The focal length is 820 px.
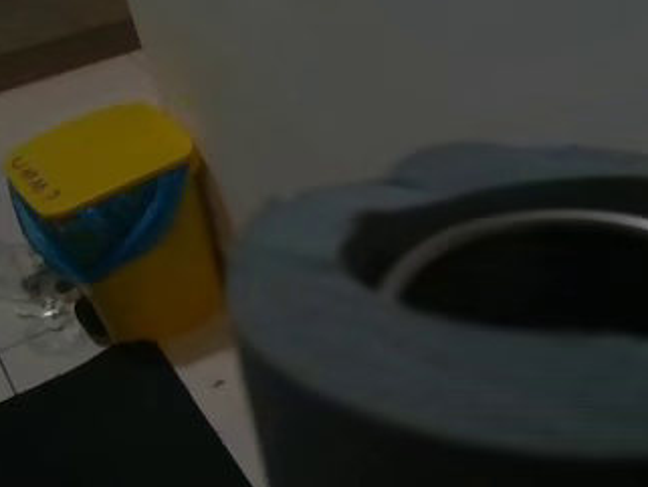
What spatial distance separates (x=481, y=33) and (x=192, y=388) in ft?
2.463

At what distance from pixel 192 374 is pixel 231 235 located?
19.7cm

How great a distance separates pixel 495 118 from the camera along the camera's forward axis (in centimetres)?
50.2

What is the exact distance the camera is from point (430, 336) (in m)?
0.097

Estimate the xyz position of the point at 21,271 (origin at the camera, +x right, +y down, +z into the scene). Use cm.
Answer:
(-46.2, 4.7, 134.3)

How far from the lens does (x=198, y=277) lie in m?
1.179

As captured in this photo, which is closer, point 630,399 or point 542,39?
point 630,399

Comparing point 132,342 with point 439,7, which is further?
point 132,342

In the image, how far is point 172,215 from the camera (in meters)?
1.093

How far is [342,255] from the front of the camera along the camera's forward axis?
11.2cm

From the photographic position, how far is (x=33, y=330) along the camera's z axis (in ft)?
4.102

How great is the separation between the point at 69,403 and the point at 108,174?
1.002ft

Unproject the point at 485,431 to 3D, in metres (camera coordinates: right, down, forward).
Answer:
(0.018, 0.021, 0.087)

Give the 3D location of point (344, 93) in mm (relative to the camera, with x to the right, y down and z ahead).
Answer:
(18, -119, 669)

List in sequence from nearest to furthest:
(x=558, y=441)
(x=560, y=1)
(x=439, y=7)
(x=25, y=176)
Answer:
1. (x=558, y=441)
2. (x=560, y=1)
3. (x=439, y=7)
4. (x=25, y=176)

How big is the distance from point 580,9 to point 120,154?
80.1cm

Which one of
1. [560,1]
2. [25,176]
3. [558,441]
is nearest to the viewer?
[558,441]

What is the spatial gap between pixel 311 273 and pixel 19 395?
3.707ft

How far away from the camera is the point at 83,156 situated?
3.669ft

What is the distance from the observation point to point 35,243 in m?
1.122

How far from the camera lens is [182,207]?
3.659 ft

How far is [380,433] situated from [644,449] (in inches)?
1.18

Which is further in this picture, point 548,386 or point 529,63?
point 529,63
